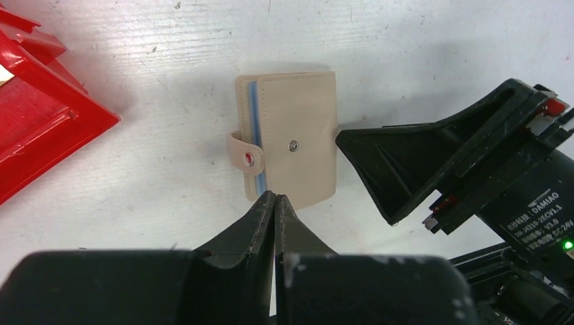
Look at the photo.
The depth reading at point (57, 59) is 18.7 centimeters.
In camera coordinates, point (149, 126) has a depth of 21.6 centimeters.
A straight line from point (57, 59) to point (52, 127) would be 5.8 centimeters long.
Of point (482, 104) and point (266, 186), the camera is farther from point (266, 186).
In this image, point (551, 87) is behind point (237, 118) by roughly 9.6 centimeters.
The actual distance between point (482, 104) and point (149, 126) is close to 21.0 centimeters.
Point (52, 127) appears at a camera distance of 15.9 centimeters.
